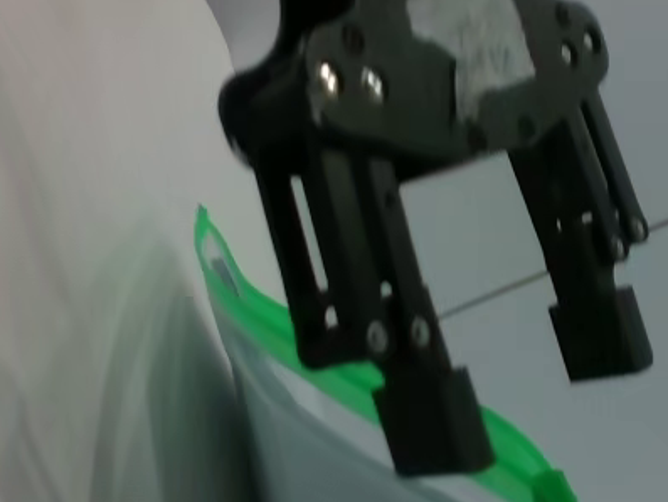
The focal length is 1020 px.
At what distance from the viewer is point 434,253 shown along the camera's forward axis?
600mm

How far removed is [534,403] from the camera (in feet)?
1.766

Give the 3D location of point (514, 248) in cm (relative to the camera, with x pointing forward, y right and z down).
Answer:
(58.3, 10.4, -0.2)

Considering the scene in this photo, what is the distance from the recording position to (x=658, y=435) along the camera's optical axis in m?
0.508

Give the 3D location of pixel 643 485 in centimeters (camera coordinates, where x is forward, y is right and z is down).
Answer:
(49.9, 15.5, 11.8)

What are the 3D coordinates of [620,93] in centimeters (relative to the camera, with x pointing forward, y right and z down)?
(61.4, 17.4, -9.6)

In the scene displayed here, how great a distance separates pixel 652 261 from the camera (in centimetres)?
55.3

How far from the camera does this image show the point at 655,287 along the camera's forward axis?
0.546m

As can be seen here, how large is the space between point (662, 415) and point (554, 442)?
5.7 cm

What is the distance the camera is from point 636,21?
2.091 ft

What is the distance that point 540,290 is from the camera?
0.565m

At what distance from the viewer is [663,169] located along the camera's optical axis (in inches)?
22.75

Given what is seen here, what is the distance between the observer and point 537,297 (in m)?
0.565
